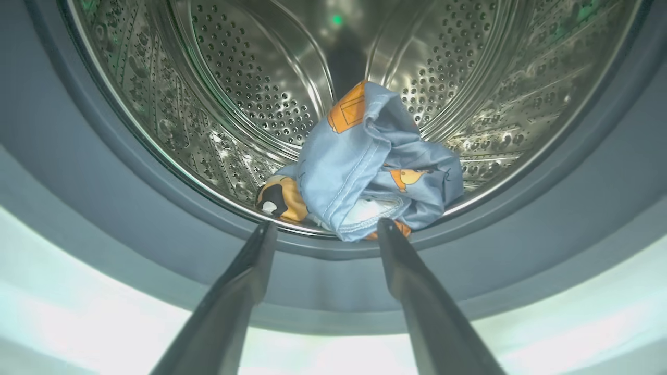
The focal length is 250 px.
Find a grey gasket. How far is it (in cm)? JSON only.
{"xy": [130, 208], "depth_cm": 12.3}
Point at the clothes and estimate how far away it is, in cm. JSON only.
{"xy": [365, 166], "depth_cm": 16.6}
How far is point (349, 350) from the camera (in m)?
0.157
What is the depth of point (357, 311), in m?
0.143
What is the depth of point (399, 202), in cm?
17.7
